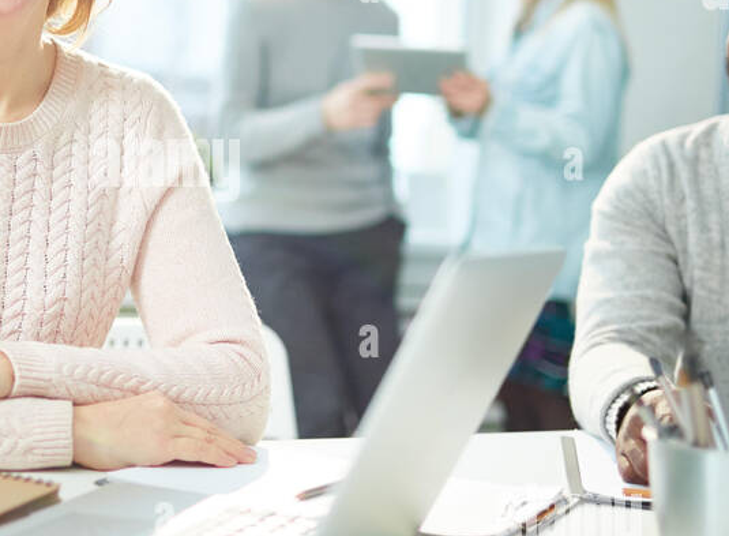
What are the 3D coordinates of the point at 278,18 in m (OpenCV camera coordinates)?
(-0.20, -0.57, 3.26)

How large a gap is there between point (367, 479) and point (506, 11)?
142 inches

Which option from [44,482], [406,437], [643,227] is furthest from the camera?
[643,227]

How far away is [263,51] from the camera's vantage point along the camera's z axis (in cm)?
325

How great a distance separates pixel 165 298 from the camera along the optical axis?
1.49 m

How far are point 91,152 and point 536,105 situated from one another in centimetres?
189

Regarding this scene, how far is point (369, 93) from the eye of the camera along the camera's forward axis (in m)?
3.11

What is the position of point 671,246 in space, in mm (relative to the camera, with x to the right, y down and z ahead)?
(368, -27, 1809)

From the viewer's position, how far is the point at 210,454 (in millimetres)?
1207

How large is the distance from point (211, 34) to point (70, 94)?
230 centimetres

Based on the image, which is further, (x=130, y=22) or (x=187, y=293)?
(x=130, y=22)

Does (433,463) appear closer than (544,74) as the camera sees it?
Yes

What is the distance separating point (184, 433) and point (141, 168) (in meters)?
0.43

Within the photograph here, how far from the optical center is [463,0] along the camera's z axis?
14.1 feet

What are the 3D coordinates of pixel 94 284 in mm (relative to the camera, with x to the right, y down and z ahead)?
(-290, 18, 1524)

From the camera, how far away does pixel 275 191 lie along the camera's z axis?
10.5 feet

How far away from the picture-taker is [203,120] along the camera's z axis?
3.75 m

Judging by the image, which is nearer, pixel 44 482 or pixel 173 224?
pixel 44 482

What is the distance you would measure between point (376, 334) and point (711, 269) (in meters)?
1.53

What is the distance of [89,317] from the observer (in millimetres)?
1541

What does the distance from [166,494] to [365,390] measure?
7.22 ft

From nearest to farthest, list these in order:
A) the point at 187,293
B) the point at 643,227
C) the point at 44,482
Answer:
the point at 44,482, the point at 187,293, the point at 643,227

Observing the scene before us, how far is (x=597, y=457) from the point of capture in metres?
1.41
